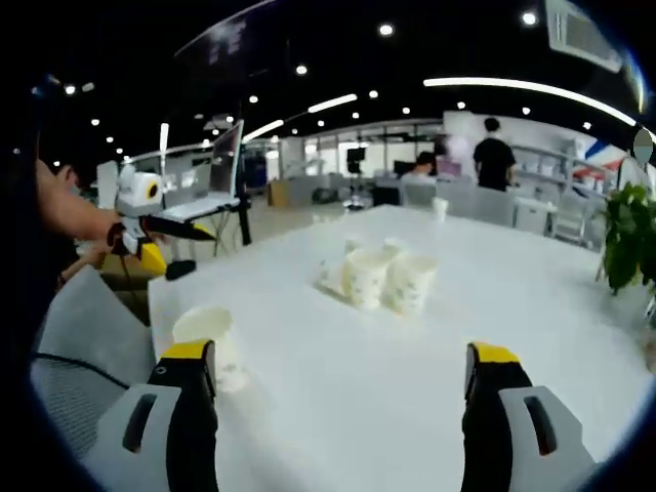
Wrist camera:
how long is the white paper cup at column 365, row 265 actually, not in the image -> 0.094 m.
Let's figure out how wide the white paper cup at column 365, row 265 is. -> 0.065 m.
Looking at this photo, what's the depth of the white paper cup at column 365, row 265? -> 0.321 m.
